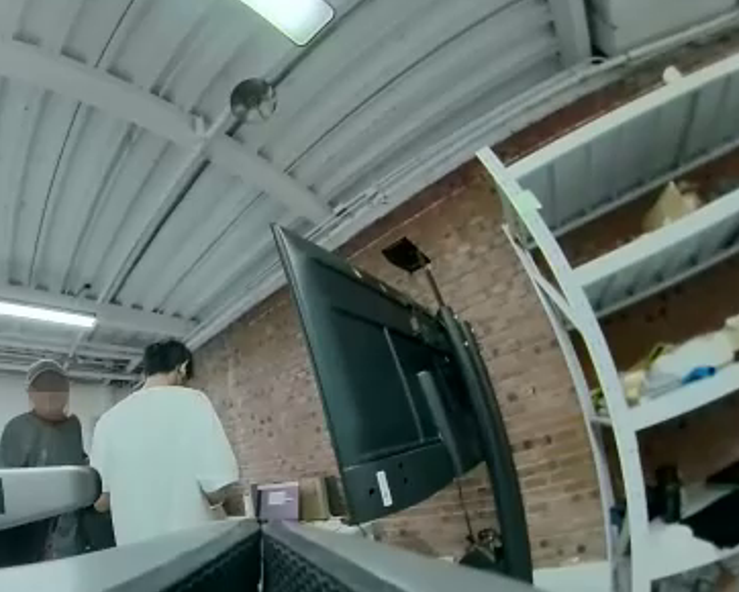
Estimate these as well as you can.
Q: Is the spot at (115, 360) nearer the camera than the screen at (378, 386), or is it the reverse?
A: the screen at (378, 386)
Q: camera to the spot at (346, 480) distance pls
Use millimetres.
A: 469mm
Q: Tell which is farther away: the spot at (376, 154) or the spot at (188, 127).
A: the spot at (376, 154)
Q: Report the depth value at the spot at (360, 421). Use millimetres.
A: 570mm
